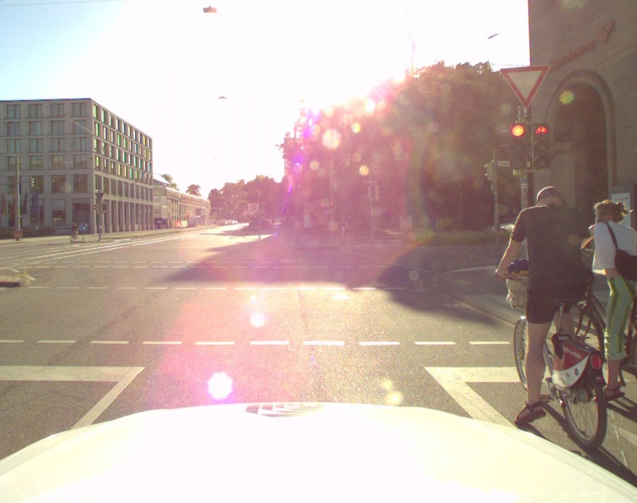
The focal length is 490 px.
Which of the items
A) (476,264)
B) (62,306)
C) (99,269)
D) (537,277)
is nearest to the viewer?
(537,277)

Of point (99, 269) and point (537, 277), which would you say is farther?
point (99, 269)

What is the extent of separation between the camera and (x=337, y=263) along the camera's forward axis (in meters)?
17.6

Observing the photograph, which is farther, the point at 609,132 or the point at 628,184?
the point at 609,132

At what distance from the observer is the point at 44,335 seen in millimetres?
6481

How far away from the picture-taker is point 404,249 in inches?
905

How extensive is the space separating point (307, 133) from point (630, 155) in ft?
134

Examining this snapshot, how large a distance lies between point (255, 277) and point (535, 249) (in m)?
10.3

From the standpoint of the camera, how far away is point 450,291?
35.7 ft

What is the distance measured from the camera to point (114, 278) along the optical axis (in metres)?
13.0

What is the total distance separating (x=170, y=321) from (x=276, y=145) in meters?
45.8

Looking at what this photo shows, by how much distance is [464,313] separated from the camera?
8.55 meters

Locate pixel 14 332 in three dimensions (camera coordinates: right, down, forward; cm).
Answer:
(-435, 113, 663)

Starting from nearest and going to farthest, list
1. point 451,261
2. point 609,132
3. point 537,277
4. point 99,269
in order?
point 537,277
point 609,132
point 99,269
point 451,261

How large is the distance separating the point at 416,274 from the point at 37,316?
32.2 ft

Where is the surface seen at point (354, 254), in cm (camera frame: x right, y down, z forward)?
(141, 9, 2107)

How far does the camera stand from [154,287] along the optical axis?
36.7 feet

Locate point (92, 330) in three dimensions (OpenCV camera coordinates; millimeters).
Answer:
(-3333, 1130, 6919)

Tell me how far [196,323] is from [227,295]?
294cm

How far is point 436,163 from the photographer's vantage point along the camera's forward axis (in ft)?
171

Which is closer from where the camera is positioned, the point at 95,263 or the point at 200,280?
the point at 200,280

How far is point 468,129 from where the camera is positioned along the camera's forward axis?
4361cm

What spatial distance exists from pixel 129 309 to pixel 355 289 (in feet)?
16.6
